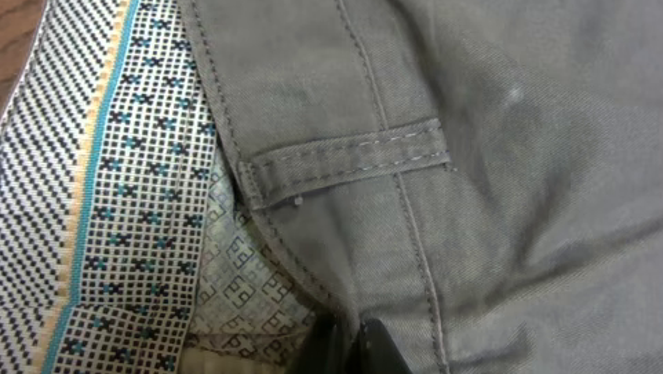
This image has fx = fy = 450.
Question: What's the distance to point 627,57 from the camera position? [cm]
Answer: Roughly 14.1 cm from the viewpoint.

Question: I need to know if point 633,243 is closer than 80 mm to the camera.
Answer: no

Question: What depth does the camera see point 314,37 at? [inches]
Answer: 4.9 in or so.

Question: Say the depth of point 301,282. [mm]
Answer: I'd estimate 111 mm.

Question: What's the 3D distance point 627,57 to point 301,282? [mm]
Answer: approx 127 mm

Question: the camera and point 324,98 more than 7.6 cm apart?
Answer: yes

